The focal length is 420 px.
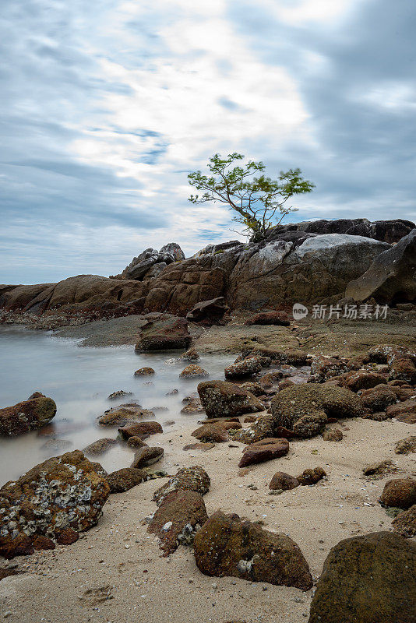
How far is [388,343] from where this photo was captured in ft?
32.4

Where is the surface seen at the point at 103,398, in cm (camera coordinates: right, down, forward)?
(-200, 165, 791)

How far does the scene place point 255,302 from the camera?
61.4 feet

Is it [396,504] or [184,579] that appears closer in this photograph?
[184,579]

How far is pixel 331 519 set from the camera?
251cm

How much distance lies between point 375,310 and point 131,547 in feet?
42.4

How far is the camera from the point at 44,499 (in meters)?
2.94

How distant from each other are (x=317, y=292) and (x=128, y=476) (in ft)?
49.9

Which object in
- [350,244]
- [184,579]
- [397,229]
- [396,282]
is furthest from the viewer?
[397,229]

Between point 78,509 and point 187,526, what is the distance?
0.88 m

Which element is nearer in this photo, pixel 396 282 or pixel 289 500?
pixel 289 500

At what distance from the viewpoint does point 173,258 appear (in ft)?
106

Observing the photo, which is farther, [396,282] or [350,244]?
[350,244]

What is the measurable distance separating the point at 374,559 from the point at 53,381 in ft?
31.1

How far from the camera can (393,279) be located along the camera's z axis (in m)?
13.8

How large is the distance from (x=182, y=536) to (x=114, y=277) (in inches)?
1281

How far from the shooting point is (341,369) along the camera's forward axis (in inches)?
299

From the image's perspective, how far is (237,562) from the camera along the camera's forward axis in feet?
6.83

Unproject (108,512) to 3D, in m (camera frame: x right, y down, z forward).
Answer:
(-0.74, 1.51, 3.11)

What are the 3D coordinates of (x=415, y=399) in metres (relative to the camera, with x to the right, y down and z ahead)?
(2.65, 1.13, 5.30)

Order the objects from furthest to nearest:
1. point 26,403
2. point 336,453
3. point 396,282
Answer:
point 396,282 > point 26,403 > point 336,453

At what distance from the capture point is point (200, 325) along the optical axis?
1650 cm

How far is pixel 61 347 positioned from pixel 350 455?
44.1ft
